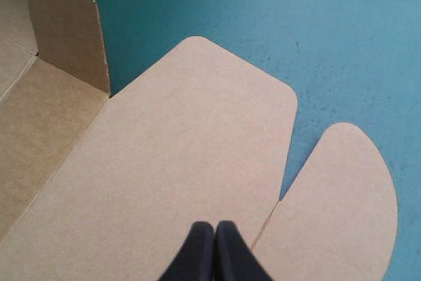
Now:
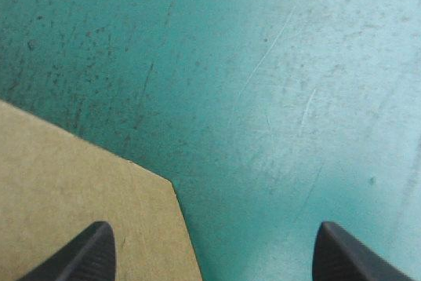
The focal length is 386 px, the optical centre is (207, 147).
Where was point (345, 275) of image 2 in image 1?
on the gripper
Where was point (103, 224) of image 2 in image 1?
on the gripper
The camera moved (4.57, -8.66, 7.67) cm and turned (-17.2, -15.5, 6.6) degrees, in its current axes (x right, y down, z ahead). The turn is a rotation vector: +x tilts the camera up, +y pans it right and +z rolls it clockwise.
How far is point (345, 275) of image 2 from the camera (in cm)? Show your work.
Same point in image 1: it moves with the camera, so can't triangulate
Estimated depth: about 9.7 cm
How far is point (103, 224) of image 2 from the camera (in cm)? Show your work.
Same point in image 1: it moves with the camera, so can't triangulate
Estimated depth: about 11.5 cm
